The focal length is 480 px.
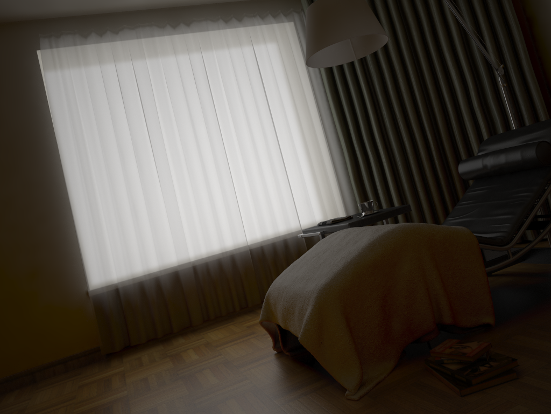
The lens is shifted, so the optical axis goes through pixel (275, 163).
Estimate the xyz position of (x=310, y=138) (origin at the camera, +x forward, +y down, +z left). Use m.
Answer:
(3.98, -0.22, -0.29)

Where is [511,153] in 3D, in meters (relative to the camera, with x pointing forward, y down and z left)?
(2.47, -0.05, -1.23)

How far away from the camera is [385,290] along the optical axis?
1.90 meters

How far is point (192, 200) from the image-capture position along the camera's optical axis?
3.57 m

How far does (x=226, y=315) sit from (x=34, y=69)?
230cm

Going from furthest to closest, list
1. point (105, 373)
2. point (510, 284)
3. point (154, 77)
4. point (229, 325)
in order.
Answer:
point (154, 77), point (229, 325), point (105, 373), point (510, 284)

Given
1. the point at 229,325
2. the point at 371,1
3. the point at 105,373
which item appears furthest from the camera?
the point at 371,1

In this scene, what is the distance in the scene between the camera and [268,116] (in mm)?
3861

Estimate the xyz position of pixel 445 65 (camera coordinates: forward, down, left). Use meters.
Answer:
(3.70, -0.77, -1.33)

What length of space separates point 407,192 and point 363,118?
0.68m

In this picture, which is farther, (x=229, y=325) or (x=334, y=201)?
(x=334, y=201)

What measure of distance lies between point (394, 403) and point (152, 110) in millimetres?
2661

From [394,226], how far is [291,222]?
1.81 m

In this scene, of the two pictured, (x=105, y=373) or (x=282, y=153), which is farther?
(x=282, y=153)

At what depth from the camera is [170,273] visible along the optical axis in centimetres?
343

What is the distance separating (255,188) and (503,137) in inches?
70.9

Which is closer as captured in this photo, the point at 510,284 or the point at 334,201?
the point at 510,284

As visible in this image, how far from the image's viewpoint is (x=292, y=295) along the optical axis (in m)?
2.04

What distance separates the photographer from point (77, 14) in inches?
140

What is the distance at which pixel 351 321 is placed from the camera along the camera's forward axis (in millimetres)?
1828

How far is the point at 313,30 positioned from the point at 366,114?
1599mm

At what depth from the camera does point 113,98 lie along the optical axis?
350cm

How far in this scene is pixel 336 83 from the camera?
156 inches
